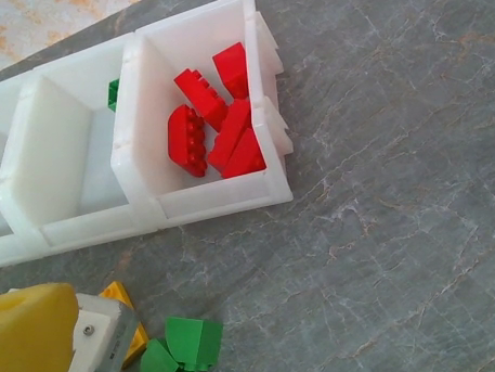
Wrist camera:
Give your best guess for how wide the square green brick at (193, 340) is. about 3.9 cm
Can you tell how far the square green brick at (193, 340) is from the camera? about 30.0 cm
